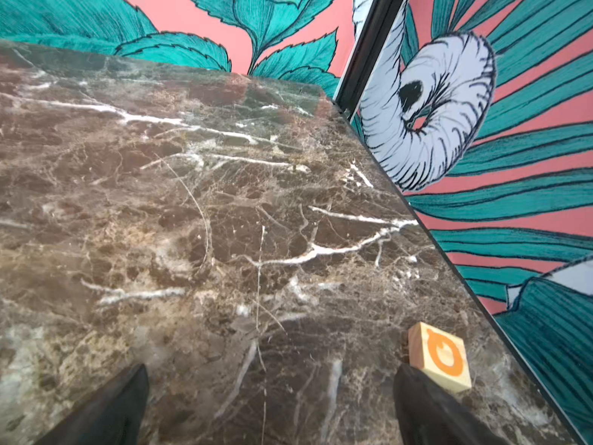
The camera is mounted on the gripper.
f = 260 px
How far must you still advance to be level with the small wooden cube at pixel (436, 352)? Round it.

5 cm

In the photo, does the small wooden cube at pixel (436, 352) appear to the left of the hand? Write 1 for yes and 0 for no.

0

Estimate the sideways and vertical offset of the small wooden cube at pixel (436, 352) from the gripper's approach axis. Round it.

right: 11 cm, then down: 5 cm

